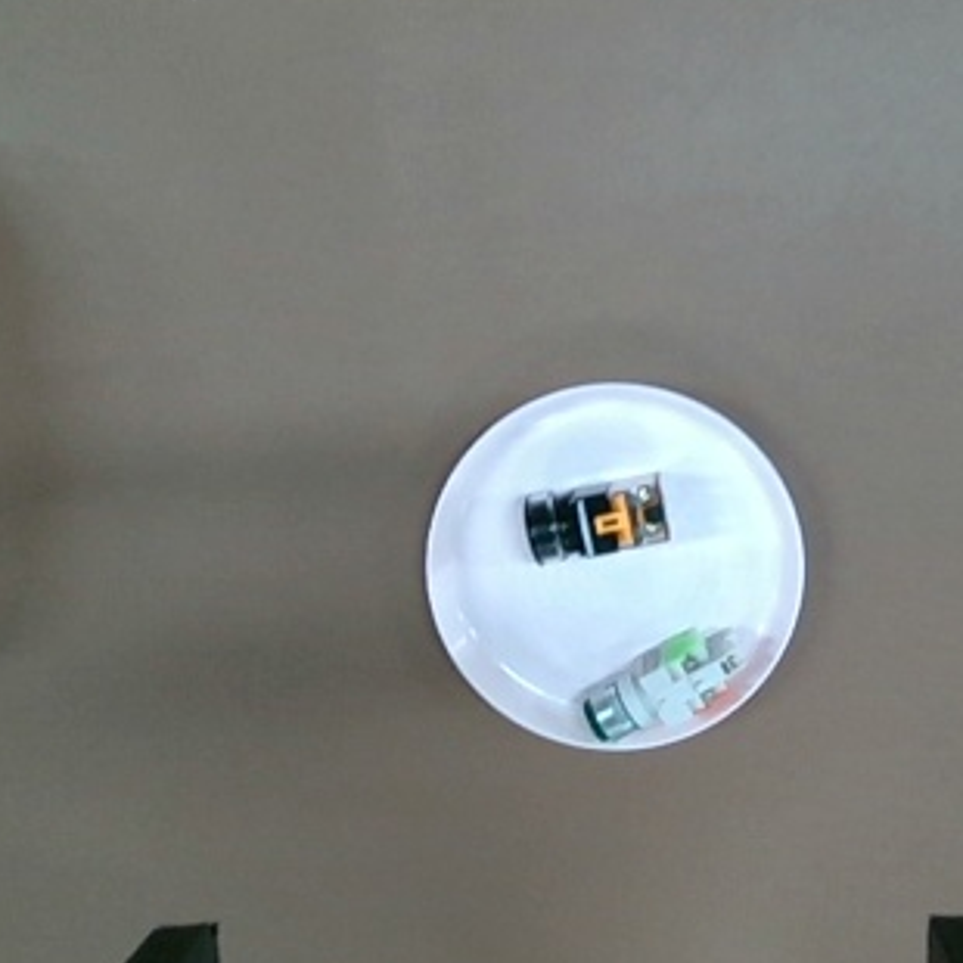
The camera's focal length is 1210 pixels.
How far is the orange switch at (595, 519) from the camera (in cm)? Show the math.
True size ~ 6.6 cm
Edges: (528, 531), (662, 508)
Size in pixels = sqrt((662 - 528)**2 + (531 - 508)**2) = 136 px
Distance from the camera = focal length * true size / size in pixels = 1210 * 6.6 / 136 = 58.7 cm
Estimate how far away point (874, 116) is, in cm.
55.9
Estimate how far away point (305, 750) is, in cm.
62.7
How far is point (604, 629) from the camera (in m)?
0.607
